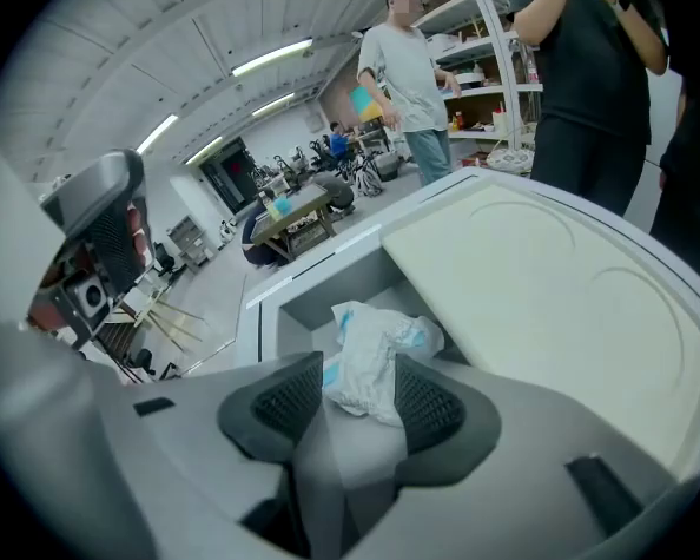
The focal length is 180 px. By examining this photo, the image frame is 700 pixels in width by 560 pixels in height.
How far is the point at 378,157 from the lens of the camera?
240.6cm

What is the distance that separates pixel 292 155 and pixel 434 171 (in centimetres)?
488.2

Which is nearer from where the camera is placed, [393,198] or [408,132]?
[408,132]

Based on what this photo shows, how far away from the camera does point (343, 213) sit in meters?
2.339

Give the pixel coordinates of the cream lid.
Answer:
(547,291)

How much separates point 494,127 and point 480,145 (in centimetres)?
59.6

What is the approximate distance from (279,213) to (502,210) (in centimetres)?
134.1

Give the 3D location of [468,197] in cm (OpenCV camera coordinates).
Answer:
(20.6, -14.2, 25.5)

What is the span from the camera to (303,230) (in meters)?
1.653

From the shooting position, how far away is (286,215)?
3.655 ft

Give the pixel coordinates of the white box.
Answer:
(282,300)

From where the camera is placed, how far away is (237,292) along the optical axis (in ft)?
7.135

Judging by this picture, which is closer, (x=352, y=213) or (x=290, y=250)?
(x=290, y=250)

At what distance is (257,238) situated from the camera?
111.1 centimetres

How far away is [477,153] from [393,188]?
48.48 inches

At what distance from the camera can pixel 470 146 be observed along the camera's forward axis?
61.36 inches

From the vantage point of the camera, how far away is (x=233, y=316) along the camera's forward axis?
1.848 m

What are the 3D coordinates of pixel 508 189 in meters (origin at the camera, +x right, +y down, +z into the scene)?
(0.284, -0.161, 0.230)
